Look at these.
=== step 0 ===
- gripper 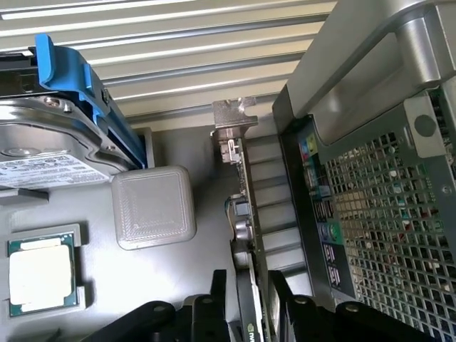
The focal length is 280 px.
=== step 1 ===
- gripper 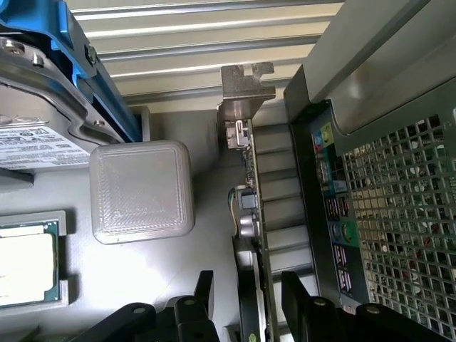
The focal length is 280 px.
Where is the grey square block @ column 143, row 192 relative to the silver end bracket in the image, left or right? Left
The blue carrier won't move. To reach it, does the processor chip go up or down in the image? Up
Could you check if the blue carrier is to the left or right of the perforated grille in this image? Left
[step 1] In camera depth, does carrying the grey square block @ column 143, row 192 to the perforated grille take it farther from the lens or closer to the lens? Farther
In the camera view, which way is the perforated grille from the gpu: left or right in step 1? Right
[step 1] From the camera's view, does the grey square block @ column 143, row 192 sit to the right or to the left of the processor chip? Right
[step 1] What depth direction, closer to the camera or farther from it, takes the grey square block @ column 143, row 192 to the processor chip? Farther
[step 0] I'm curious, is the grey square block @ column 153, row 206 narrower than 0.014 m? Nope
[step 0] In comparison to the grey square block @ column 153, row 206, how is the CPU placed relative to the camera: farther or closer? Farther
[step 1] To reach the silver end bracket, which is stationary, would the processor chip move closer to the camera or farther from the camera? Closer
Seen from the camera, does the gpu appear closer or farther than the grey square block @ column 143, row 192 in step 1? Farther
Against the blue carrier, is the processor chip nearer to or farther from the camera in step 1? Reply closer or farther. Farther
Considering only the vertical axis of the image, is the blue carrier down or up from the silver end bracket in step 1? Up
